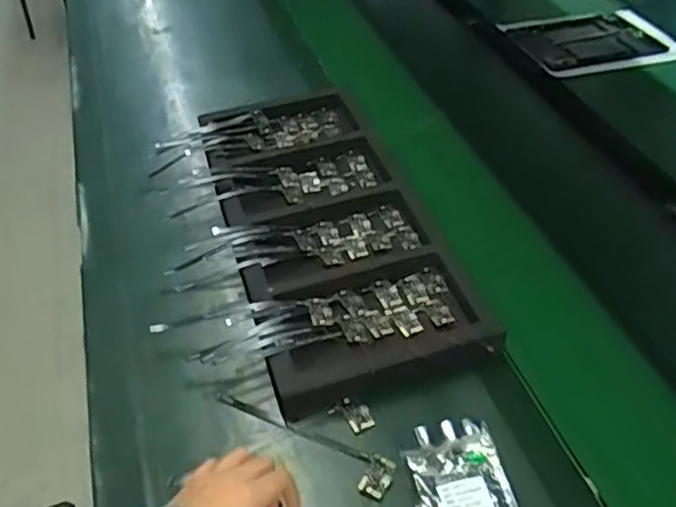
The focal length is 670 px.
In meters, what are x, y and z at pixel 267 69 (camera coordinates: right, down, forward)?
(-0.127, -0.330, 1.195)

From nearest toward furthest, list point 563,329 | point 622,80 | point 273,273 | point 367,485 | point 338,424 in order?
1. point 367,485
2. point 338,424
3. point 273,273
4. point 563,329
5. point 622,80

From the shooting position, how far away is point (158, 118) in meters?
1.05

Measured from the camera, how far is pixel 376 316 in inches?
26.83

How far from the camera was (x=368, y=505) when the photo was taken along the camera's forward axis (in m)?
0.54

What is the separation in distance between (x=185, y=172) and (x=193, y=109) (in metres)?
0.25

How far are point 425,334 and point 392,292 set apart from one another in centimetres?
6.9

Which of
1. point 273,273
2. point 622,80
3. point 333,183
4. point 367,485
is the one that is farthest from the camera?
point 622,80

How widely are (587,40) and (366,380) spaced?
92.1 centimetres

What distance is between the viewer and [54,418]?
7.835 feet

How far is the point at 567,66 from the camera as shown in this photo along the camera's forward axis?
114.9 cm

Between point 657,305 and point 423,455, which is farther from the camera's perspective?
point 657,305

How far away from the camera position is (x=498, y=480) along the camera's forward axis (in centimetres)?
55.7

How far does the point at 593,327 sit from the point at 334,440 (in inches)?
21.08

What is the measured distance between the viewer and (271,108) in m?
0.98

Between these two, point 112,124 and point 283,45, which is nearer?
point 112,124

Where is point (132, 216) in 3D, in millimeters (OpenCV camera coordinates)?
(-259, -47, 842)

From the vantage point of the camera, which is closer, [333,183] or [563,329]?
[333,183]

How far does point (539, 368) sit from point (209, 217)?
0.54m

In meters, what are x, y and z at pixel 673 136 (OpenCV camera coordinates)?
(0.629, -0.219, 1.250)

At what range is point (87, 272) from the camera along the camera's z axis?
79.3 centimetres

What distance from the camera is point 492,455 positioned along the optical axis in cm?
57.2

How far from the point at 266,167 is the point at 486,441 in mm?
458
